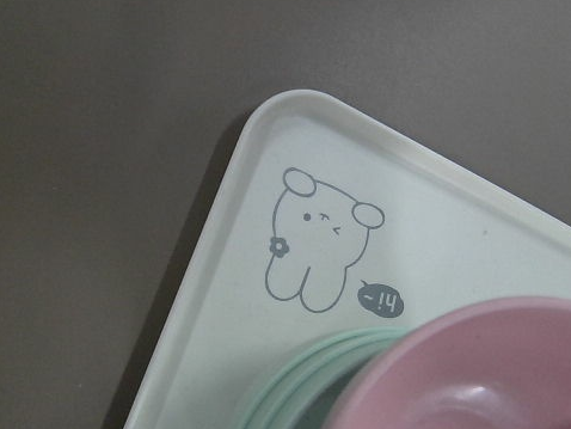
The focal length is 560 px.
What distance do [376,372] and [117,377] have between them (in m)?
0.125

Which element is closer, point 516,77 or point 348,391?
point 348,391

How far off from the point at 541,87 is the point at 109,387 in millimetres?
289

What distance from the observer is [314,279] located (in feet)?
0.906

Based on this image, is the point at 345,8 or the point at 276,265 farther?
the point at 345,8

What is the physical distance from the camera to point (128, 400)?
0.241 meters

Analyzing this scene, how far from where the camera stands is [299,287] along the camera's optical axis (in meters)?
0.273

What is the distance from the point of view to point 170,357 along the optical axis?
0.247 metres

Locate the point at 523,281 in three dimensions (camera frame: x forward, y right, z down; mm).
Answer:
(324, 137, 39)

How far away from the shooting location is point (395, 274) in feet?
0.962

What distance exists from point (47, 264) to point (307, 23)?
16.9 centimetres

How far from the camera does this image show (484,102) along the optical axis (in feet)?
1.048

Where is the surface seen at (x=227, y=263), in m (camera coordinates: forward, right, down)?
(0.260, -0.027, 0.023)

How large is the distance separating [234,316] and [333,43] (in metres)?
0.145

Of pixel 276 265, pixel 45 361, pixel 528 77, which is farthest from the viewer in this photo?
pixel 528 77

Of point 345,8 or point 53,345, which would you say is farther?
point 345,8

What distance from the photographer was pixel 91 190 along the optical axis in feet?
0.787

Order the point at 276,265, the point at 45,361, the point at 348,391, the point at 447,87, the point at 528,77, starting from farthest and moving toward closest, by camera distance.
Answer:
the point at 528,77
the point at 447,87
the point at 276,265
the point at 45,361
the point at 348,391

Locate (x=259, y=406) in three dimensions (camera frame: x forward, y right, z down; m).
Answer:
(0.202, -0.009, 0.071)

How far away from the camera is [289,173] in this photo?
0.273 meters

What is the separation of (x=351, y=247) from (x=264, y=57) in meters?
0.103

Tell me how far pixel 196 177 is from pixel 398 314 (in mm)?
128

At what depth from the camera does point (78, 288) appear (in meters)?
0.236
